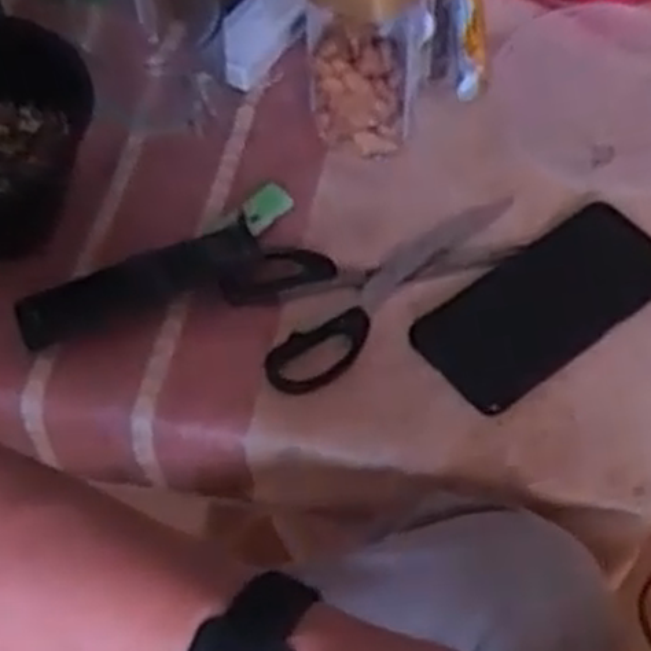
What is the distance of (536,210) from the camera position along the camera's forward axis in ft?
2.310

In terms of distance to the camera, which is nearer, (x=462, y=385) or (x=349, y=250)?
(x=462, y=385)

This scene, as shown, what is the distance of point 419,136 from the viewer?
73.8 centimetres

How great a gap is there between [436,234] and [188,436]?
202 mm

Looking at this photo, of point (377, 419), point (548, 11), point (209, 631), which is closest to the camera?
point (209, 631)

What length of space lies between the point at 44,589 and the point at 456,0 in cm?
57.2

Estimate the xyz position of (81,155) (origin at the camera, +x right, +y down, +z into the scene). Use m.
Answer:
(-0.154, -0.106, 0.694)

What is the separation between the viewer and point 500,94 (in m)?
0.770

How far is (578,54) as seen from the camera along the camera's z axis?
77.9 cm

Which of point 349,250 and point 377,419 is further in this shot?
point 349,250

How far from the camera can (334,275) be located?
66.7 centimetres

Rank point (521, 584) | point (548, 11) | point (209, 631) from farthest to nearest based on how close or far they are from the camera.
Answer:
point (548, 11), point (521, 584), point (209, 631)

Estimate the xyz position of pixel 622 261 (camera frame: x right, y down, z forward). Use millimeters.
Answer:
(179, -38, 663)

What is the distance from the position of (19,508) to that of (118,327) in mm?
277

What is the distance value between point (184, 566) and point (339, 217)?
37.8 centimetres

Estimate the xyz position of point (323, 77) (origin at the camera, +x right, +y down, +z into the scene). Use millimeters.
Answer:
(-2, -153, 692)

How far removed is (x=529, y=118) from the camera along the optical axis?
0.750 m

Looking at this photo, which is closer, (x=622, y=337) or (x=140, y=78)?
(x=622, y=337)

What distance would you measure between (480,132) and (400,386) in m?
0.210

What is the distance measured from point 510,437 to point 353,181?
0.215 metres

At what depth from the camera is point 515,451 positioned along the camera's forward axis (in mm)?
593

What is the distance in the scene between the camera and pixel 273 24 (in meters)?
0.789

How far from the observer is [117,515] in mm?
374
